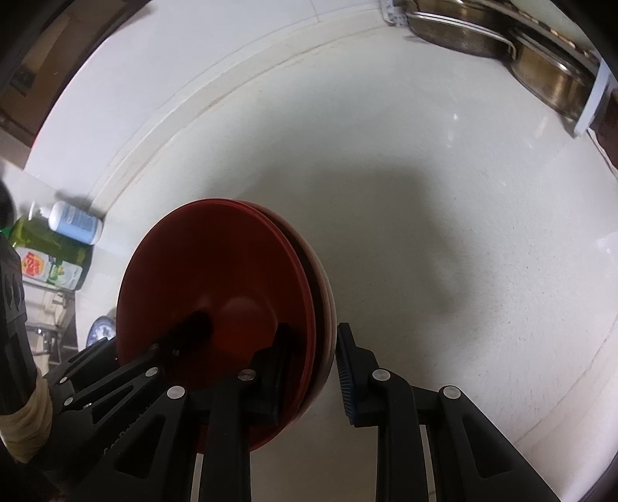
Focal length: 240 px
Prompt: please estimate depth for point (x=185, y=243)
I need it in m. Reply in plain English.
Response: Point (x=185, y=243) has a depth from the camera of 0.129 m.

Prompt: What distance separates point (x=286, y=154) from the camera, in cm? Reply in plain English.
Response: The camera is separated from point (x=286, y=154) by 22.5 cm.

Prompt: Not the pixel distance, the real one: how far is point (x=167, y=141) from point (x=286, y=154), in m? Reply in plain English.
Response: The 3D distance between point (x=167, y=141) and point (x=286, y=154) comes to 0.278 m.

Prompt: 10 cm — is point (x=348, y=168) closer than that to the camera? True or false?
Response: False.

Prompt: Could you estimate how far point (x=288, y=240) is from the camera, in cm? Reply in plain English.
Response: Point (x=288, y=240) is at a depth of 9.6 cm.

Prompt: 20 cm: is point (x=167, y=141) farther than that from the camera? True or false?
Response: True.

